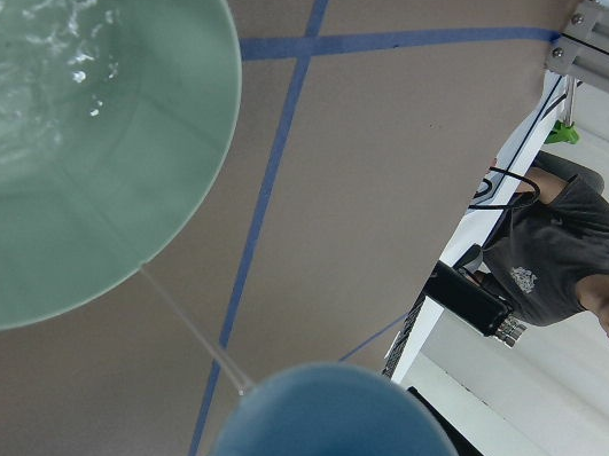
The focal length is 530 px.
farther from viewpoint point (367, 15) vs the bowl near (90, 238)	point (367, 15)
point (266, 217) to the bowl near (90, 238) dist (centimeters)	14.6
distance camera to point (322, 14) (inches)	10.3
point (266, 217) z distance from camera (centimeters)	32.7
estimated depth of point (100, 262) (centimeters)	19.0
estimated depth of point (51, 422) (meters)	0.276
